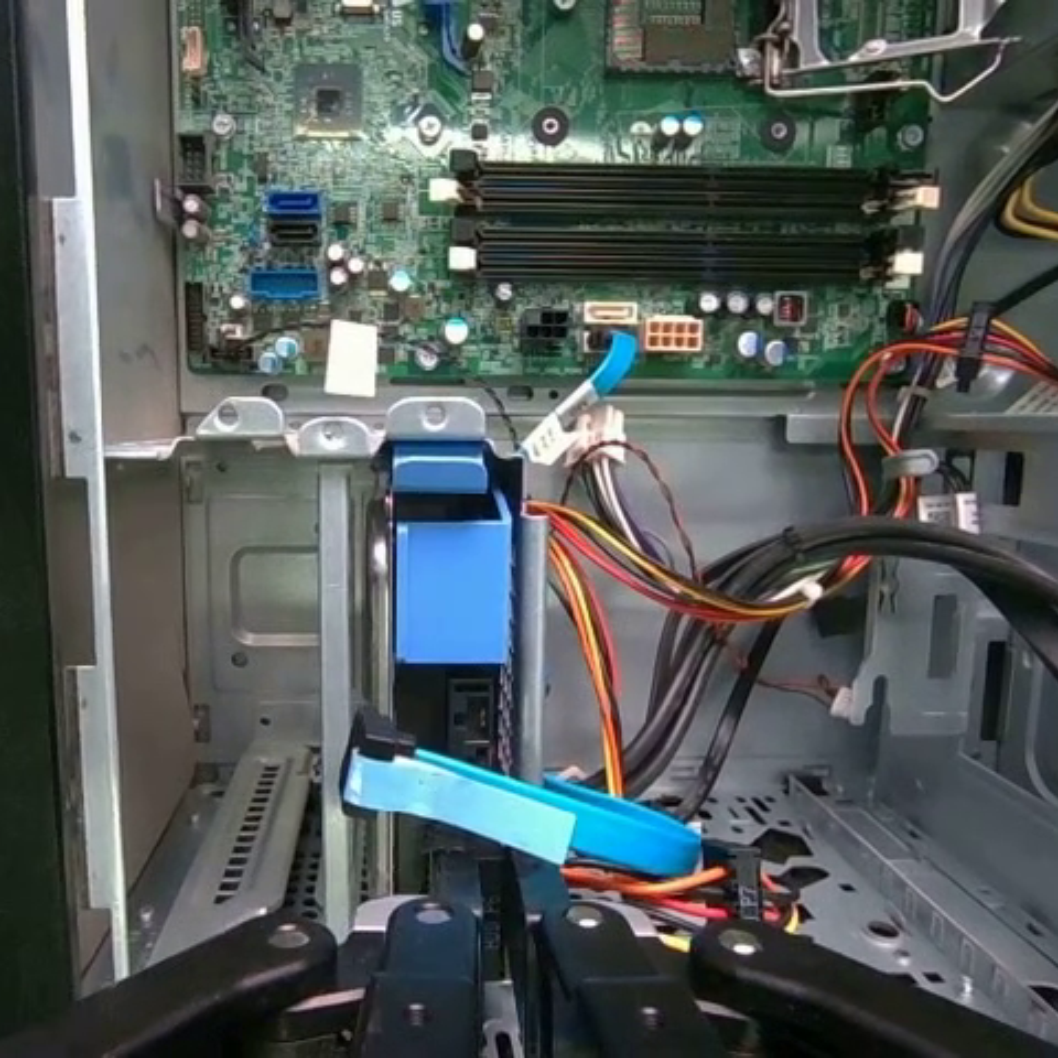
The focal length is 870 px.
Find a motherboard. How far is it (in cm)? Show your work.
Pixel: (494, 186)
Opposite edges: (173, 188), (933, 192)
Span in pixels = √((933 − 173)² + (192 − 188)²) = 760 px
Actual span ≈ 24.8 cm
Distance from the camera = focal length × actual span / span in pixels = 870 × 24.8 / 760 = 28.4 cm
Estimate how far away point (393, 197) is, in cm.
29.1
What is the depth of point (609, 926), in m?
0.112
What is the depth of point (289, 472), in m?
0.317
